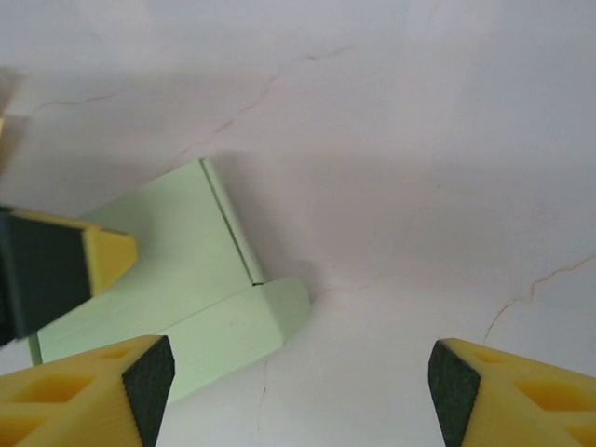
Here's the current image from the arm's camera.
Prompt: What's the depth to pixel (373, 141) in millimetres? Answer in a sentence.
Response: The distance from the camera to pixel (373, 141) is 291 millimeters.

Prompt: What is the distance between pixel (233, 20) and pixel (169, 278), measured point to point in millimetres? Answer in a sentence.
Response: The distance from pixel (233, 20) to pixel (169, 278) is 264 millimeters.

Prompt: how far pixel (270, 396) from pixel (373, 141)
I need it in millimetres. Answer in a sentence.
Response: The straight-line distance between pixel (270, 396) and pixel (373, 141) is 202 millimeters.

Prompt: Quick one: pixel (193, 328) or pixel (233, 20), which is farther out from the camera? Answer in a sentence.
Response: Of pixel (233, 20) and pixel (193, 328), the one farther from the camera is pixel (233, 20).

Prompt: Can you tell how far pixel (50, 357) is from the camera in millimetres? Answer in a sentence.
Response: Pixel (50, 357) sits 224 millimeters from the camera.

Prompt: How long would a straight line from pixel (50, 357) to pixel (260, 367) be in millimetres? Answer in a sentence.
Response: Going straight from pixel (50, 357) to pixel (260, 367) covers 130 millimeters.

Prompt: what depth is pixel (169, 278) at
I need it in millimetres. Answer in a sentence.
Response: From the viewpoint of this photo, pixel (169, 278) is 230 millimeters away.

